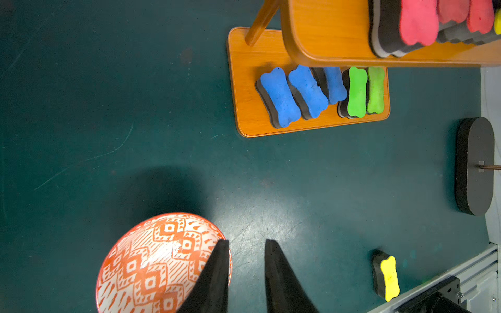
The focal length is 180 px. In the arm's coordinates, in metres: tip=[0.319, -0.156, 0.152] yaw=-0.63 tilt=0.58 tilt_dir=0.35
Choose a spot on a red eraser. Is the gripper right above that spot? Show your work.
Red eraser: pixel (418, 16)
Where the gripper would land: (211, 193)
Error right in the picture ≈ 0.106 m
Error up in the picture ≈ 0.128 m
Picture right, in the arm's axes = (cos(yaw), sin(yaw)) = (cos(-0.63), sin(-0.63)) = (0.808, -0.589)
Picture up, in the arm's axes = (-sin(yaw), cos(yaw)) = (0.589, 0.808)
Move = error right * picture right + error up * picture up = 0.106 * (0.808, -0.589) + 0.128 * (0.589, 0.808) = (0.161, 0.041) m
Target = tip + move = (0.319, -0.156) + (0.161, 0.041) = (0.480, -0.115) m
Distance to move = sqrt(0.161^2 + 0.041^2) = 0.166 m
Lined up (within 0.02 m)? 0.166 >= 0.02, so no
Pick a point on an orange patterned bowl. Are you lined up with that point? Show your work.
Orange patterned bowl: pixel (152, 266)
Where the gripper would land: (211, 193)
Error right in the picture ≈ -0.067 m
Error up in the picture ≈ -0.068 m
Picture right, in the arm's axes = (cos(yaw), sin(yaw)) = (cos(-0.63), sin(-0.63)) = (0.808, -0.589)
Picture up, in the arm's axes = (-sin(yaw), cos(yaw)) = (0.589, 0.808)
Move = error right * picture right + error up * picture up = -0.067 * (0.808, -0.589) + (-0.068) * (0.589, 0.808) = (-0.094, -0.015) m
Target = tip + move = (0.319, -0.156) + (-0.094, -0.015) = (0.225, -0.171) m
Distance to move = sqrt((-0.094)^2 + (-0.015)^2) = 0.095 m
Lined up (within 0.02 m)? 0.095 >= 0.02, so no
